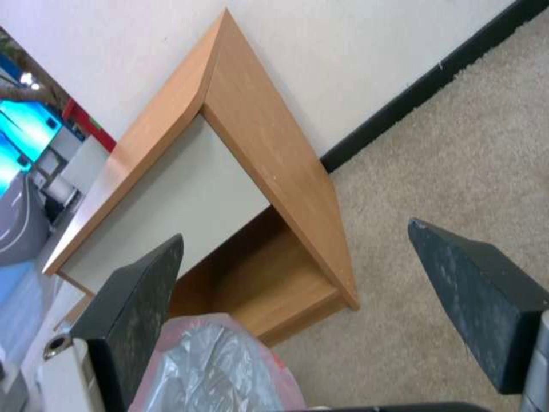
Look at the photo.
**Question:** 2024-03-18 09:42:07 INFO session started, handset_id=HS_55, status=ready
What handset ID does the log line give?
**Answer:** The log line gives the handset ID as HS_55.

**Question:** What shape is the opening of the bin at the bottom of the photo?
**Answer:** Round

**Question:** How far does the camera sit from pixel (72,272)?
**Answer:** 48.9 centimetres from the camera.

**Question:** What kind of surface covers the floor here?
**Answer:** Beige carpet

**Question:** Need depth of the spot at pixel (269,143) from the camera.
**Answer:** Its depth is about 48.1 centimetres.

**Question:** Is pixel (185,163) farther from the camera than pixel (306,151), or is it the other way around?
**Answer:** I'd go with pixel (306,151).

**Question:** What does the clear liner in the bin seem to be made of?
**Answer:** Thin plastic

**Question:** Estimate depth: pixel (391,82).
**Answer:** Around 70.3 centimetres.

